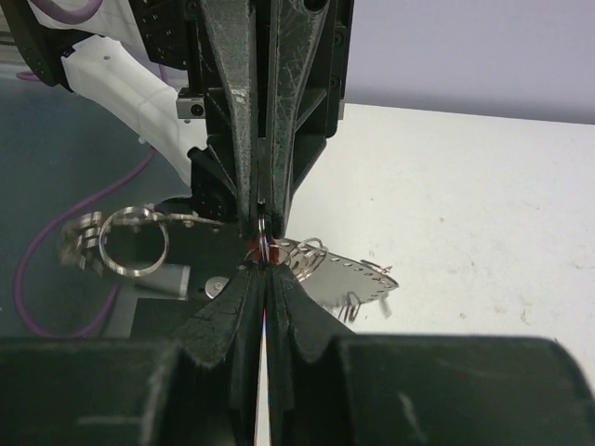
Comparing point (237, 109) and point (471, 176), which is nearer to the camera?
point (237, 109)

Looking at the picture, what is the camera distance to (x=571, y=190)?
63.0 centimetres

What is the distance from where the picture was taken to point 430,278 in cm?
50.8

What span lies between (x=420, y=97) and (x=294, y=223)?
346 mm

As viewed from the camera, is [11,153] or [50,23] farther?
[11,153]

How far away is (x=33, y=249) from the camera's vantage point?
45.3cm

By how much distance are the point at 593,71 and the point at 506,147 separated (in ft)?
0.594

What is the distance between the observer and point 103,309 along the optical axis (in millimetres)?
426

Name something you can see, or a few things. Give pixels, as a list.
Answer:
- keyring [310,261]
- tagged key [257,249]
- round metal ring [132,243]

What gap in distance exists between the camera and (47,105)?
583 millimetres

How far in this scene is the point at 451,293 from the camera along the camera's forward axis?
500 millimetres

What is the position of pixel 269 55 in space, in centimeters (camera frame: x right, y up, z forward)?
(-1.0, 5.9, 14.1)

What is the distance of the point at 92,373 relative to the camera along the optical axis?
3.1 centimetres

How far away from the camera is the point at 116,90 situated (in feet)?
1.317

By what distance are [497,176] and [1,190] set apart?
696mm

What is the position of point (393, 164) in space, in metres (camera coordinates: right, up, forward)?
(0.142, 0.086, 0.611)

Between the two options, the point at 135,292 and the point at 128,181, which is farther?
the point at 128,181

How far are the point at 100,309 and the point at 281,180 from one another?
380 mm
